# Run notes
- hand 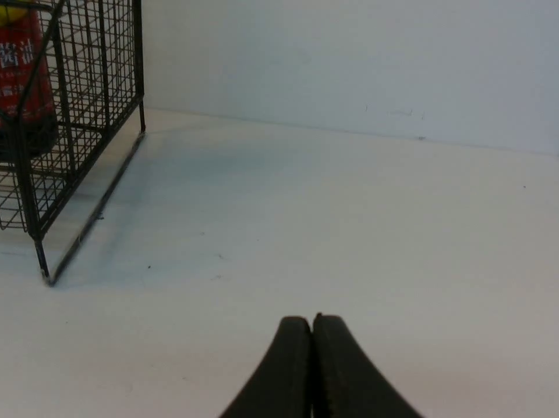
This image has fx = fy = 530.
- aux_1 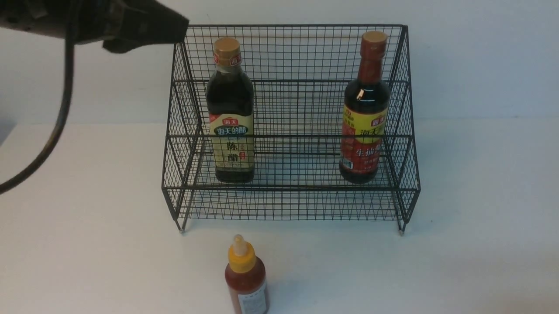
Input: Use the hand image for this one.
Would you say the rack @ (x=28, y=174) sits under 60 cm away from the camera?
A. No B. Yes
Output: B. Yes
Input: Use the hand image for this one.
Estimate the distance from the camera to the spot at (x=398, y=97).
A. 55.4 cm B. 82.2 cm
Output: A. 55.4 cm
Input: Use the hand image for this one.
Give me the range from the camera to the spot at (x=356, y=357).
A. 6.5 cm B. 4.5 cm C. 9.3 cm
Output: C. 9.3 cm
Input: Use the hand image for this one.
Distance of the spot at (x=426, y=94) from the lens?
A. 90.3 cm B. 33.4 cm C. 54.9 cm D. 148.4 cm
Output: C. 54.9 cm
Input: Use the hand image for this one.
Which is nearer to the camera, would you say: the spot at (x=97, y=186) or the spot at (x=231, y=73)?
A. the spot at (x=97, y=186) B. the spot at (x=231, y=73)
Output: A. the spot at (x=97, y=186)
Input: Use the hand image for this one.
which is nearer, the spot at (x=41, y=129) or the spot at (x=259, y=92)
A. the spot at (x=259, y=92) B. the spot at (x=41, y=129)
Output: B. the spot at (x=41, y=129)
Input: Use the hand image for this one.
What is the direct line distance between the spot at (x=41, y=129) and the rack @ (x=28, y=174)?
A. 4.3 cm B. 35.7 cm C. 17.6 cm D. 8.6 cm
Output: D. 8.6 cm
